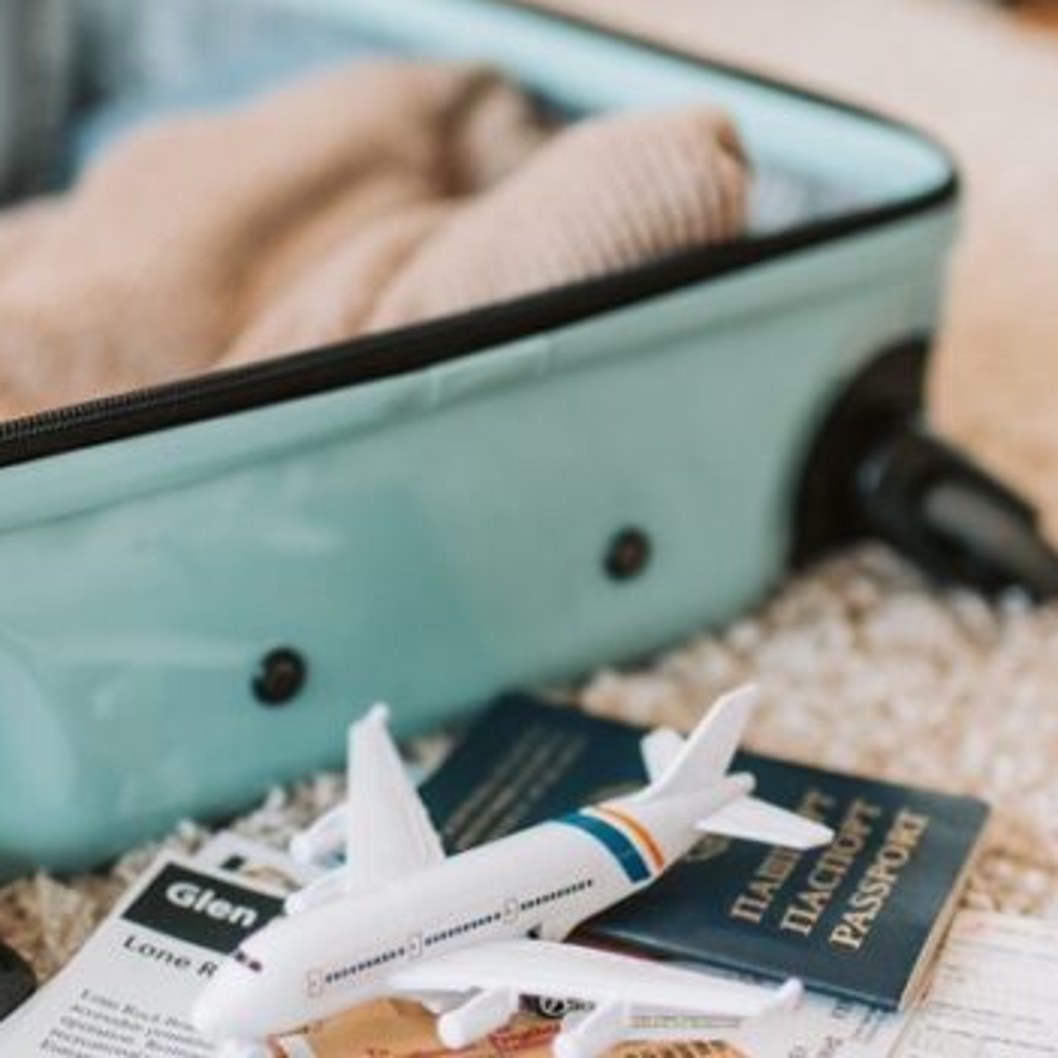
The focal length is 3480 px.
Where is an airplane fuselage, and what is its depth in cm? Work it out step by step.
Position in the image: (459, 905)
Edges: (218, 1002), (743, 791)
Span in the image = sqrt((743 - 218)^2 + (1002 - 791)^2) = 566 px
Real span ≈ 11.7 cm
Depth = focal length * real span / span in the image = 3480 * 11.7 / 566 = 71.9 cm
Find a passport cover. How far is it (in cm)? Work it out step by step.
Position in the image: (721, 881)
Edges: (438, 767), (950, 917)
Span in the image = sqrt((950 - 438)^2 + (917 - 767)^2) = 534 px
Real span ≈ 12.0 cm
Depth = focal length * real span / span in the image = 3480 * 12.0 / 534 = 78.2 cm
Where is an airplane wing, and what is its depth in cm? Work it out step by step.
Position in the image: (589, 981)
Edges: (402, 969), (800, 996)
Span in the image = sqrt((800 - 402)^2 + (996 - 969)^2) = 399 px
Real span ≈ 8.2 cm
Depth = focal length * real span / span in the image = 3480 * 8.2 / 399 = 71.5 cm
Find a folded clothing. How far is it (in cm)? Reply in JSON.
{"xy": [266, 251], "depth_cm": 94.9}
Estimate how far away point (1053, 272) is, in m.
1.181
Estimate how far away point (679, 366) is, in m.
0.865
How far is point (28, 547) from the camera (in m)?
0.759
